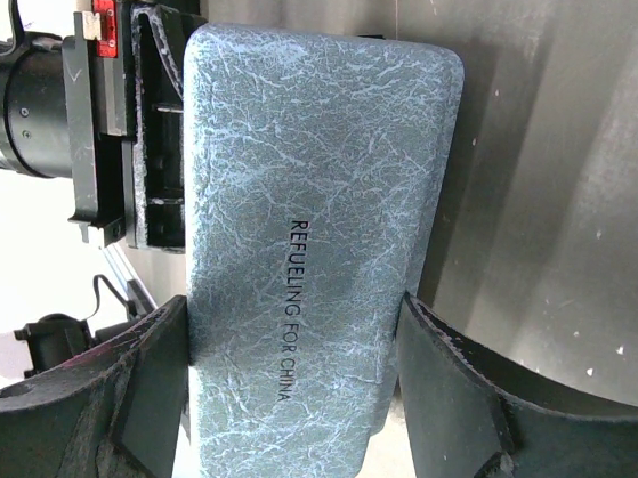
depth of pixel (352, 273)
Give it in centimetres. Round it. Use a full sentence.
The camera is separated from pixel (352, 273) by 14 centimetres.
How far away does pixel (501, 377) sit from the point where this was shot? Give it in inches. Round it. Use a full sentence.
Seen from the camera, pixel (501, 377) lies at a depth of 3 inches.
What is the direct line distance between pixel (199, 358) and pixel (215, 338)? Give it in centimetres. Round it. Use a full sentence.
Measured point to point, pixel (199, 358) and pixel (215, 338) are 1 centimetre apart.
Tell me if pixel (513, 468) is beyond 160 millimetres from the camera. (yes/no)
No.
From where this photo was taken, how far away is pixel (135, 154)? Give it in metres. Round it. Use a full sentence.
The estimated depth of pixel (135, 154) from the camera is 0.19 metres.
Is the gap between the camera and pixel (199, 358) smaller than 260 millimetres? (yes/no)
Yes.
